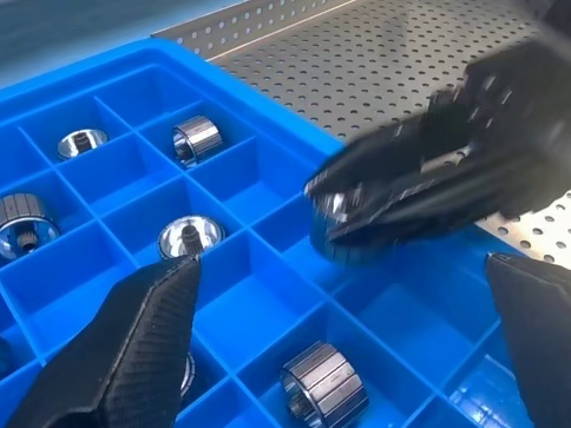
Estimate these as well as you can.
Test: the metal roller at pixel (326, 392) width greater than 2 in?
no

